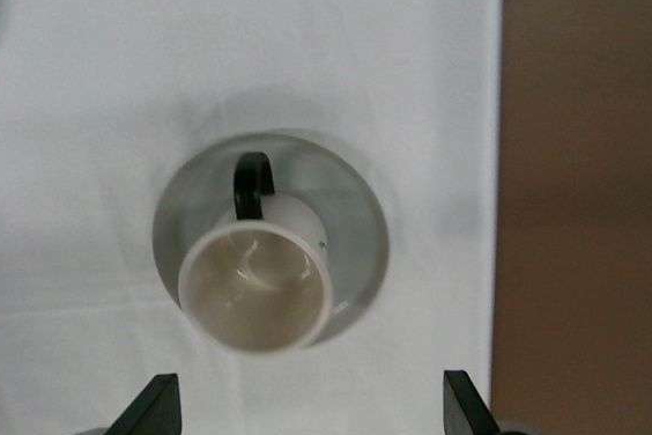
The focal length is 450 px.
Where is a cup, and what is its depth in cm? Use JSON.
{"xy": [254, 279], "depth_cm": 36.6}
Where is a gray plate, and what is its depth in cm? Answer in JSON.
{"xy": [309, 171], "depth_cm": 33.7}
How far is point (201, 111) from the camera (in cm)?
33.1
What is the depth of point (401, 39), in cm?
31.4
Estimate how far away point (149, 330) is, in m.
0.394
